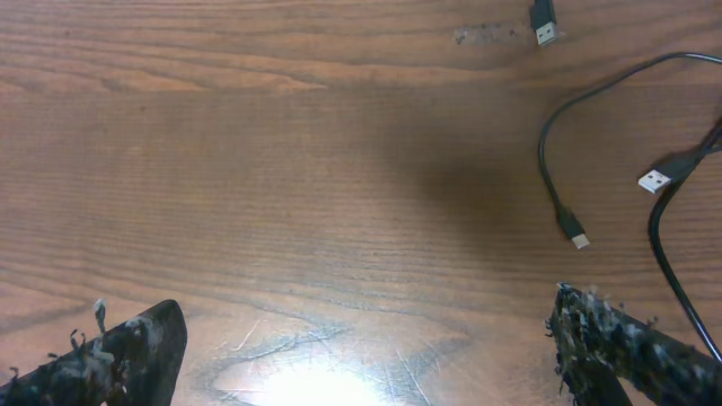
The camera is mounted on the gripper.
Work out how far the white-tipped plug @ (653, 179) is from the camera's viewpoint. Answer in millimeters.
242 mm or so.
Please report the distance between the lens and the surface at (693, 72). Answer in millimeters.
255 mm or so.
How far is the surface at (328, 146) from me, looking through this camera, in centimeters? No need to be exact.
It's 28 cm away.
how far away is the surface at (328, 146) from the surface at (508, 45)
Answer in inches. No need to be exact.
Somewhere around 6 in.
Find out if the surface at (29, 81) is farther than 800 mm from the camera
no
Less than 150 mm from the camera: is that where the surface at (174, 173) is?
no
